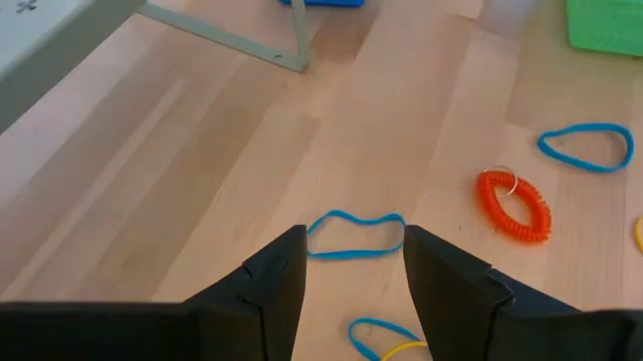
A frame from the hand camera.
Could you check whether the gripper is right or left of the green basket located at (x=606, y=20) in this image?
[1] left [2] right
[1]
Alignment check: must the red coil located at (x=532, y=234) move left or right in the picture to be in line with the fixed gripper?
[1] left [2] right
[1]
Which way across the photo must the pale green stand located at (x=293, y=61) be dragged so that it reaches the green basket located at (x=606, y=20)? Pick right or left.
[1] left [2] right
[2]
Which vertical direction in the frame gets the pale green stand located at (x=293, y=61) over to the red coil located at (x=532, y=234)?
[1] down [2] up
[1]
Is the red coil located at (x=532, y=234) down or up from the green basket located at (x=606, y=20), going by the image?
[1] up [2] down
[2]
